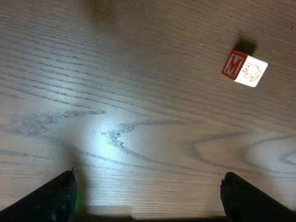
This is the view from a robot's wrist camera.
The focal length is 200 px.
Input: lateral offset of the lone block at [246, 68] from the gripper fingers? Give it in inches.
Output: Roughly 4.1 inches right.
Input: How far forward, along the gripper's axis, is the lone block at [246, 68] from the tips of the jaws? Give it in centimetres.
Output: The lone block at [246, 68]: 14.2 centimetres.
